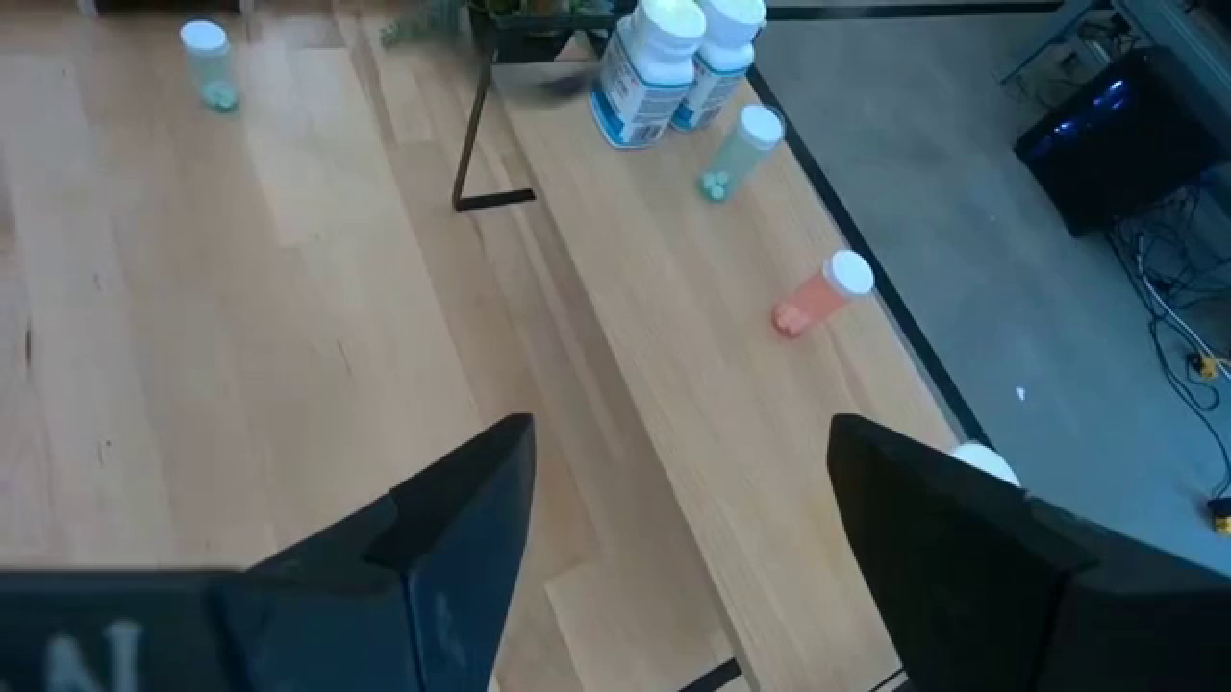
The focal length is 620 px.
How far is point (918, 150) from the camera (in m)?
2.366
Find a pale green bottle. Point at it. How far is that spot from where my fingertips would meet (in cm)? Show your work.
Where the fingertips would meet: at (672, 443), depth ≈ 10.9 cm
Pale green bottle: at (741, 148), depth ≈ 35.8 cm
Forward = object depth - fingertip depth = 35.8 - 10.9 = 24.9 cm
Right of the fingertips ≈ 6.4 cm
Down from the fingertips ≈ -12.8 cm
Total distance = √(forward² + right² + down²) = √(24.9² + 6.4² + (-12.8)²) = 28.7 cm
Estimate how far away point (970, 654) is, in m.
0.070
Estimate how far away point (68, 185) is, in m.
0.412
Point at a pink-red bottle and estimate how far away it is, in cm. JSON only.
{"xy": [824, 295], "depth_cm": 33.6}
